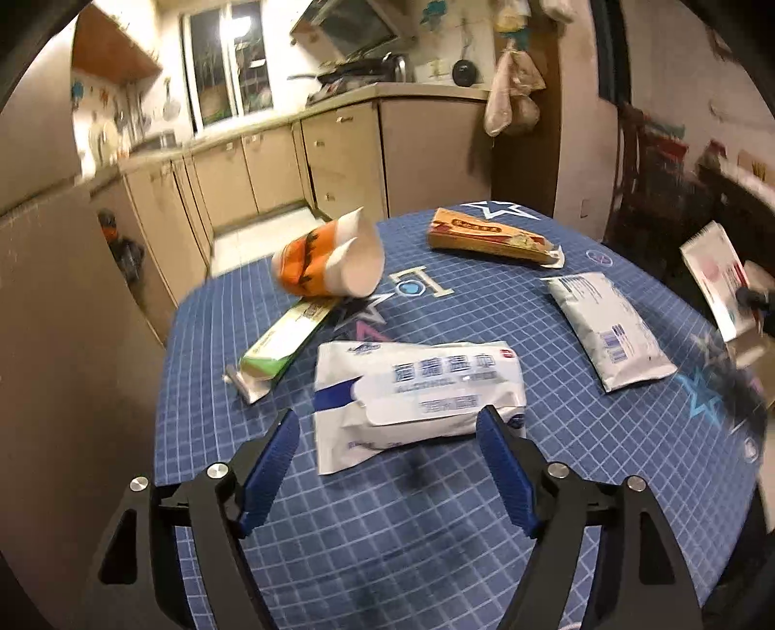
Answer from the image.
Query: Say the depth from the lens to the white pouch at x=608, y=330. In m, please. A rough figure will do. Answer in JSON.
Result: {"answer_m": 0.20}
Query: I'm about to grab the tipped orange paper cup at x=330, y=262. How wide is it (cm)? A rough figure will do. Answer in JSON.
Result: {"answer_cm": 10}
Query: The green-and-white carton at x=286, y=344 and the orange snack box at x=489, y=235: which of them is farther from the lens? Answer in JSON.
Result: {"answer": "orange snack box"}
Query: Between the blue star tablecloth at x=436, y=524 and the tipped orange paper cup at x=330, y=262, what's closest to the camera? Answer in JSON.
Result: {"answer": "blue star tablecloth"}
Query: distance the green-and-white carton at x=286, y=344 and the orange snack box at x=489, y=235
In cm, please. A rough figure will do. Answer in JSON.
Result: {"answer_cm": 25}
